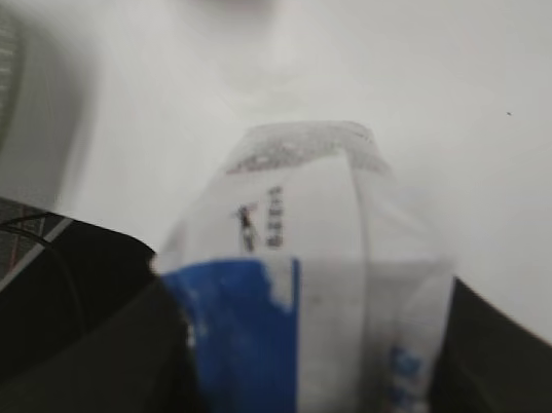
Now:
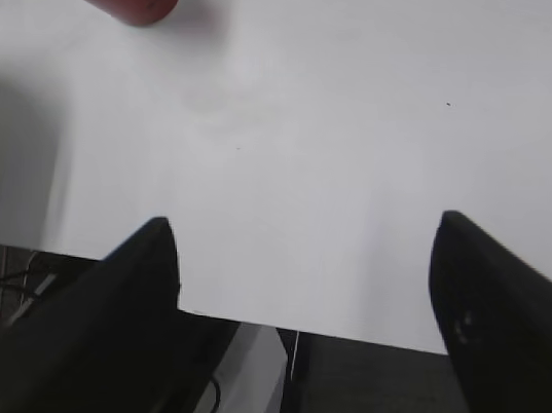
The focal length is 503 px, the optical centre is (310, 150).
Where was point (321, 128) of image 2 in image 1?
[360, 122]
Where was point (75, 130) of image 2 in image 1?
[102, 90]
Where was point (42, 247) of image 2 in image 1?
[56, 207]
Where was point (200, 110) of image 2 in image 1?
[234, 85]
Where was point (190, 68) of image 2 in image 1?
[229, 39]
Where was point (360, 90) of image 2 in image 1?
[407, 86]
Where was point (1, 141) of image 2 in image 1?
[25, 91]
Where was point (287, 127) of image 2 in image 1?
[323, 116]
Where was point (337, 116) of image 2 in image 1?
[379, 111]
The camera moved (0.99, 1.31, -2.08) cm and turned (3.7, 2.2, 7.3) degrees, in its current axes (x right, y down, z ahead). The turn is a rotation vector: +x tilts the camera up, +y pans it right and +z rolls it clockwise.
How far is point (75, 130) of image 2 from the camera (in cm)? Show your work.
In image 1: (102, 90)
Lens distortion: small
Without the rotation = (102, 90) rotated by (-3.7, -2.2, -7.3) degrees = (76, 150)
Parallax in y = 150 - 130 = 20 px
Pixels from centre = 150 - 150 = 0 px
Depth = (focal length * move down - pixels from centre * move ahead) / parallax = (503 * 1.31 - 0 * (-2.08)) / 20 = (658.93 - 0) / 20 = 658.93 / 20 = 32.9 cm
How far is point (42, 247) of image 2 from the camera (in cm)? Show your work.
In image 1: (56, 207)
Lens distortion: small
Without the rotation = (56, 207) rotated by (-3.7, -2.2, -7.3) degrees = (40, 276)
Parallax in y = 276 - 247 = 29 px
Pixels from centre = 276 - 150 = 126 px
Depth = (focal length * move down - pixels from centre * move ahead) / parallax = (503 * 1.31 - 126 * (-2.08)) / 29 = (658.93 - (-262.08)) / 29 = 921.01 / 29 = 31.8 cm
